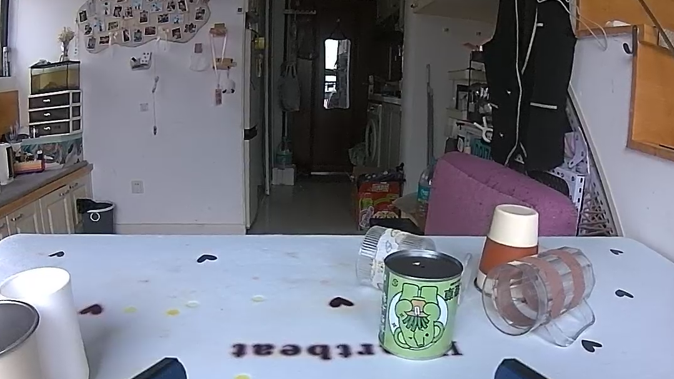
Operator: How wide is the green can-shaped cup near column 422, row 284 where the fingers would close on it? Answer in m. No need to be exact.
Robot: 0.07 m
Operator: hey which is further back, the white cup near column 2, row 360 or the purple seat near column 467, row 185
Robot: The purple seat
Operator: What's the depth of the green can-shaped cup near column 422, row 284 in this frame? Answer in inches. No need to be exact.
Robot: 16 in
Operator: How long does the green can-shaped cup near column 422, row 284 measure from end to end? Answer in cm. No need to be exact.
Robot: 10 cm
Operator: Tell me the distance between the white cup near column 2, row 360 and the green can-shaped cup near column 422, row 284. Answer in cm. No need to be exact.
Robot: 33 cm
